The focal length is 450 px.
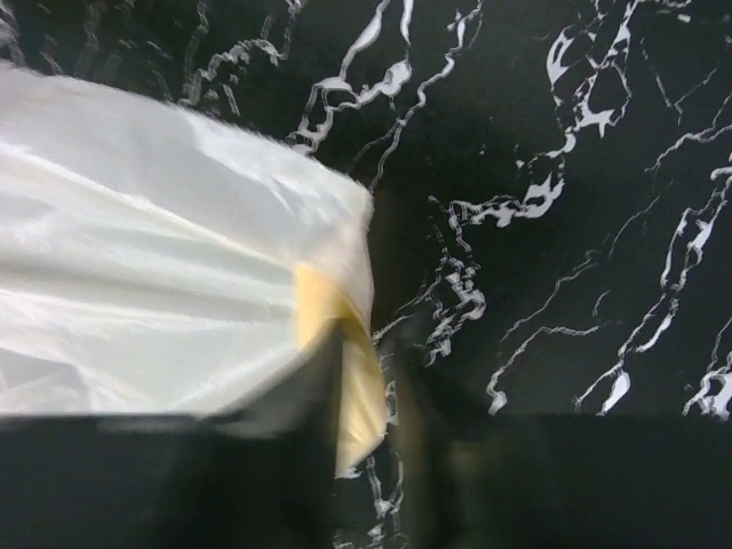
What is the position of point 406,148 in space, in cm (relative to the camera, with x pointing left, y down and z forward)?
(-2.1, -7.5, 25.8)

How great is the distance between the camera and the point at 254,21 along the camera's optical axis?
25.5 cm

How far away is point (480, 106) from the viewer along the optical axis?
0.819 ft

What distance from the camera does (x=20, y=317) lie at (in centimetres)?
28.2

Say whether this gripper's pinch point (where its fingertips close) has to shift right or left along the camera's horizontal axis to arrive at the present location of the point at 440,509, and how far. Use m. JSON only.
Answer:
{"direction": "right", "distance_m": 0.018}

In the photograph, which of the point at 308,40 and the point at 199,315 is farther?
the point at 199,315

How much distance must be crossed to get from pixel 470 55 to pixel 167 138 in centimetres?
18.3

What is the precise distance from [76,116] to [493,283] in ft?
0.90

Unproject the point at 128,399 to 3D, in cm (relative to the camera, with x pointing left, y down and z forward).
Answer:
(15.9, 7.9, 29.2)

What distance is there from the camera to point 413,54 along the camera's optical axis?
0.815ft

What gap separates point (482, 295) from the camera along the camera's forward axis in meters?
0.27

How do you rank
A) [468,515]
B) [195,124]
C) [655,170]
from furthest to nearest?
[195,124] → [655,170] → [468,515]

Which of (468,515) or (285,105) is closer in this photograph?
(468,515)

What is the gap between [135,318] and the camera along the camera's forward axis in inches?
11.07

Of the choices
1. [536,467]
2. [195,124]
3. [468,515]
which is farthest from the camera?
[195,124]

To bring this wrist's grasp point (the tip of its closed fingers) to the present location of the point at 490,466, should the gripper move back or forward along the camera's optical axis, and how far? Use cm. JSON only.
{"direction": "back", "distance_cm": 9.0}

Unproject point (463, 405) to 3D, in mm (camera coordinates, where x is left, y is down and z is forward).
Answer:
(-17, 23, 83)

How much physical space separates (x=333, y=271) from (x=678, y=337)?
0.676 ft

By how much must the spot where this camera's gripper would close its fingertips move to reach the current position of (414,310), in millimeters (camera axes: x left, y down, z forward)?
(-28, 0, 124)

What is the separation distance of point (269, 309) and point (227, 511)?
0.22 meters

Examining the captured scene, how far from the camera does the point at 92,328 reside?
0.28 m

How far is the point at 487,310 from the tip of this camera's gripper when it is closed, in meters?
0.14

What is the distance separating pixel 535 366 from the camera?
0.27 m

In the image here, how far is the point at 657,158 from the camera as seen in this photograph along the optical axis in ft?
0.80

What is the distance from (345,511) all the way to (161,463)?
290 millimetres

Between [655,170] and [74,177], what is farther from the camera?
[74,177]

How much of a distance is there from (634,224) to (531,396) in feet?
0.38
